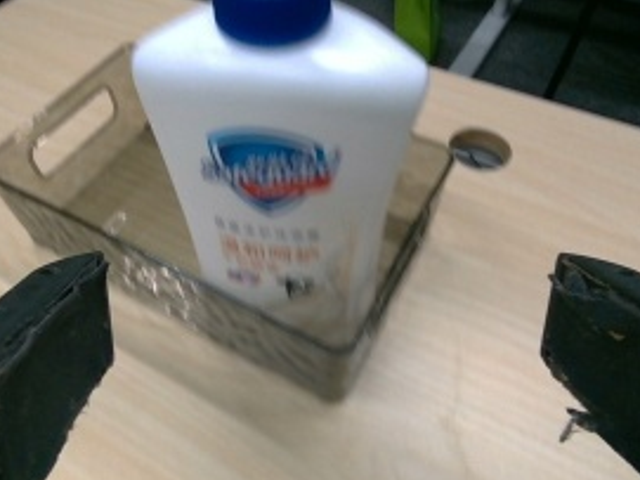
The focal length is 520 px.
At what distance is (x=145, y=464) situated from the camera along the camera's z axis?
279 millimetres

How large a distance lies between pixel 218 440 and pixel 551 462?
184 millimetres

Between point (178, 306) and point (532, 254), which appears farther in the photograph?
point (532, 254)

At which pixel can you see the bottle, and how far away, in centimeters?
(286, 138), 17.6 centimeters

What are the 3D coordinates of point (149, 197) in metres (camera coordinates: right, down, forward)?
(-0.133, -0.033, 0.393)

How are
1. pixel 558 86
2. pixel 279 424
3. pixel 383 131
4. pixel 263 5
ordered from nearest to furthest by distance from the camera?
pixel 263 5 → pixel 383 131 → pixel 279 424 → pixel 558 86

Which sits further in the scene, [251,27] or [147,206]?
[147,206]

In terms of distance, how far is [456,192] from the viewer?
0.403 meters

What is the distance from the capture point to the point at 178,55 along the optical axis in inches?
6.62

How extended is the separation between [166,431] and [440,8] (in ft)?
5.741

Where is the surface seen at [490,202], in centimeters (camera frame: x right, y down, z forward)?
(12.8, -2.9, 39.9)

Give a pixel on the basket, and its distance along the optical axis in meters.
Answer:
[67, 190], 0.379 meters

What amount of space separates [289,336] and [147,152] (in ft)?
0.795

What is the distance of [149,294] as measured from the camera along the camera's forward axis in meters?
0.321

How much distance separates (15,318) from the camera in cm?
6.5

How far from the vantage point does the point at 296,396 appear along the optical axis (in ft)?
1.000

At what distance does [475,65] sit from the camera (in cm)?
151.1

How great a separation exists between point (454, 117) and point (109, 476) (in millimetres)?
380

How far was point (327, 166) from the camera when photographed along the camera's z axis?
0.607ft
